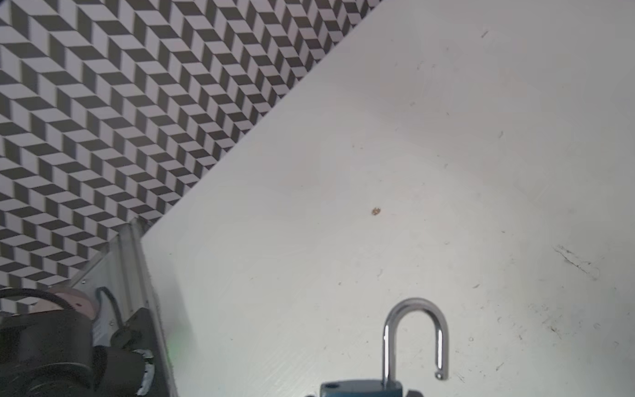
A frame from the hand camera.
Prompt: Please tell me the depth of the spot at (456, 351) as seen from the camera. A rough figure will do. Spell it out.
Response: two hundred forty-five millimetres

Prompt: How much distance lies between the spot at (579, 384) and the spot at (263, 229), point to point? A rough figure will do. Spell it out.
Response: three hundred seventy-six millimetres

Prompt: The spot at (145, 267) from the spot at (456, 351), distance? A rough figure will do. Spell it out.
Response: four hundred eighty-eight millimetres

